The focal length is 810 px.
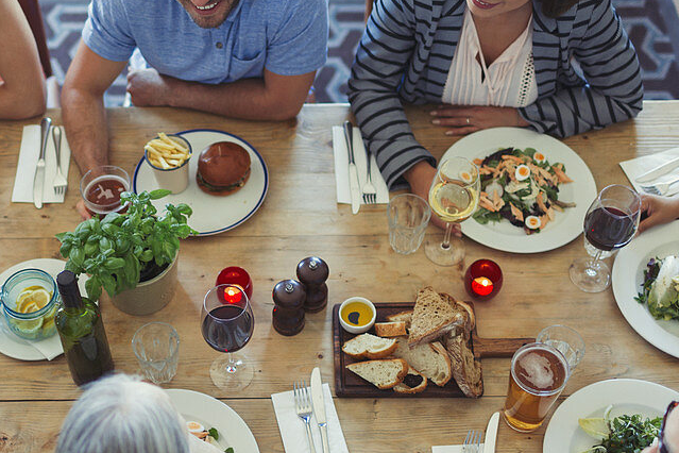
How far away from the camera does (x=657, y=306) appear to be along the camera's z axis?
5.73 feet

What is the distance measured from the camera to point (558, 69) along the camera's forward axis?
2.13 meters

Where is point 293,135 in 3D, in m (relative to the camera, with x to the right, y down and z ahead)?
(-0.12, -0.23, 2.03)

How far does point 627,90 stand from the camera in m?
2.06

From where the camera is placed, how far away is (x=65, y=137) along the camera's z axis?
77.3 inches

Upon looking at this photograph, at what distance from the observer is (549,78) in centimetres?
212

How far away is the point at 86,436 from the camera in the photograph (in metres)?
1.04

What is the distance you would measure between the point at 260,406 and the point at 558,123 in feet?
3.30

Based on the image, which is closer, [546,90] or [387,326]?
[387,326]

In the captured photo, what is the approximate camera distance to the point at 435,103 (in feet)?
6.96

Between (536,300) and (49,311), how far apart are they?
3.35ft

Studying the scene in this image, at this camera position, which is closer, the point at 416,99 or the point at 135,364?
the point at 135,364

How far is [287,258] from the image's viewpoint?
5.90ft

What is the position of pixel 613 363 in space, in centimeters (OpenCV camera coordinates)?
(55, 28, 169)

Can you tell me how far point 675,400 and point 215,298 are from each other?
90 cm

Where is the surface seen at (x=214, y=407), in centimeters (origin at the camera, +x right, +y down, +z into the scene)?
(-24, 35, 155)

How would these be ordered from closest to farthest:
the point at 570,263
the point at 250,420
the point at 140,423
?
the point at 140,423, the point at 250,420, the point at 570,263

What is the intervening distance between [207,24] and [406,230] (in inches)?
27.8

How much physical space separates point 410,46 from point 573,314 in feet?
2.60

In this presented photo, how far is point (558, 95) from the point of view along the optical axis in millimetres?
2057

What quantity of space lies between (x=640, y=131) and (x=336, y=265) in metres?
0.85

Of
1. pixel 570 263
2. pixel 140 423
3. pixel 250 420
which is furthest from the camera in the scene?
pixel 570 263
